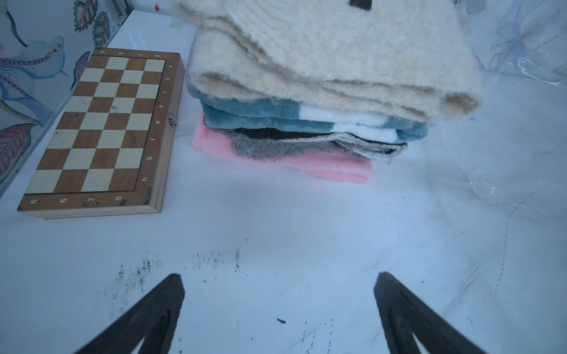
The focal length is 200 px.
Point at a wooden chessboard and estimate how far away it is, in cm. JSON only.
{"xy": [101, 129], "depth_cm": 24.4}
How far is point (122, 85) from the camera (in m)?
0.277
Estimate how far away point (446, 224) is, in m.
0.278
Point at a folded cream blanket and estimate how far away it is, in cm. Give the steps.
Location: (337, 61)
Opposite edges: (190, 60), (474, 60)
Apparent size = 474 - 190 = 284 px
True size ≈ 20.5 cm
Distance = focal length · true size / apparent size = 200 · 20.5 / 284 = 14.4 cm
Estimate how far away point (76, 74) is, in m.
0.363
